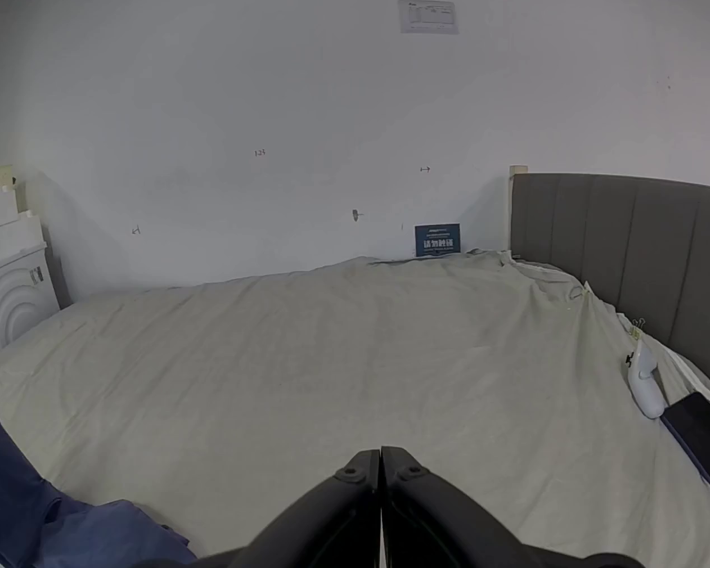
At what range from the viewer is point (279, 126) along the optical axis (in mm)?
1097

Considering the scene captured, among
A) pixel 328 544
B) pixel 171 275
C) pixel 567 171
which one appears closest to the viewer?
pixel 328 544

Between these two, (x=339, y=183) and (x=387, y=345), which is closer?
(x=387, y=345)

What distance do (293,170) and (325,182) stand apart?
130mm

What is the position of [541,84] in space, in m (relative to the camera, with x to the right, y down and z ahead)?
(0.723, -0.836, 0.991)

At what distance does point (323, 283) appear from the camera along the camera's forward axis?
95.5cm

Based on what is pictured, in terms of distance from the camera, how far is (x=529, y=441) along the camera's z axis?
30.1 cm

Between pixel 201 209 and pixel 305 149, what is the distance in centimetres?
47.7

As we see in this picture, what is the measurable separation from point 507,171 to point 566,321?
809 millimetres

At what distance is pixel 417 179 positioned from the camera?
1.144m

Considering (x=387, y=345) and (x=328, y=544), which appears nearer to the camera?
(x=328, y=544)

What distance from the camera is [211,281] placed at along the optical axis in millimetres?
1279

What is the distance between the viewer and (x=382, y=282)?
2.906 ft

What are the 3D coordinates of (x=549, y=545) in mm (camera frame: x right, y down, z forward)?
(167, 227, 179)

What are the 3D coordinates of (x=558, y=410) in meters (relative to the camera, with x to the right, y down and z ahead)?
(0.260, 0.159, 0.331)

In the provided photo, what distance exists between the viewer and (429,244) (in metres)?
1.215

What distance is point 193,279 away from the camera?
50.33 inches

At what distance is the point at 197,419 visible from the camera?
0.412 m

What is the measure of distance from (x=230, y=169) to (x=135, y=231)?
53.8 cm

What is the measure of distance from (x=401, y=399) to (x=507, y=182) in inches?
41.38

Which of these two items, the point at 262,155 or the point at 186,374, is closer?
the point at 186,374

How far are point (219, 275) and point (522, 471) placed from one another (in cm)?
127.1

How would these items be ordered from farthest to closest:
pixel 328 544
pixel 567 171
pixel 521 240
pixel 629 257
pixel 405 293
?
pixel 567 171, pixel 521 240, pixel 405 293, pixel 629 257, pixel 328 544
